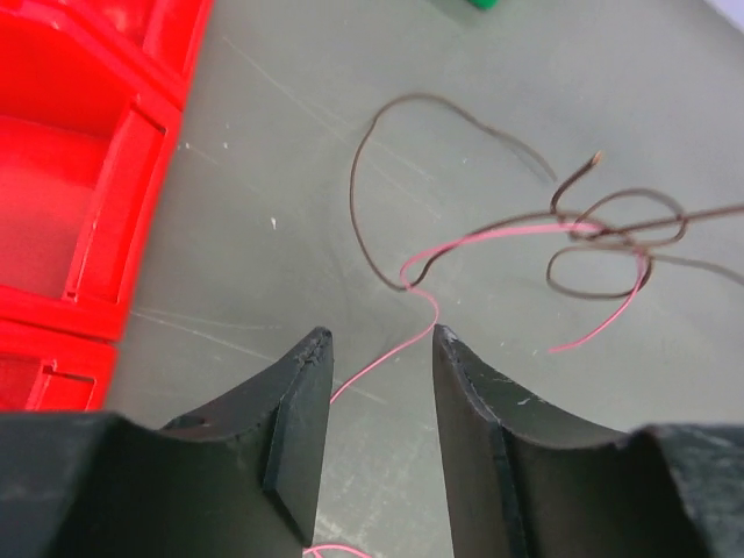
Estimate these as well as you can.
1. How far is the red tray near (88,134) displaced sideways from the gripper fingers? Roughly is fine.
That's 16 cm to the left.
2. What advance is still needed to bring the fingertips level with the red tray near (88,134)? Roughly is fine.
The red tray near (88,134) is 13 cm ahead.
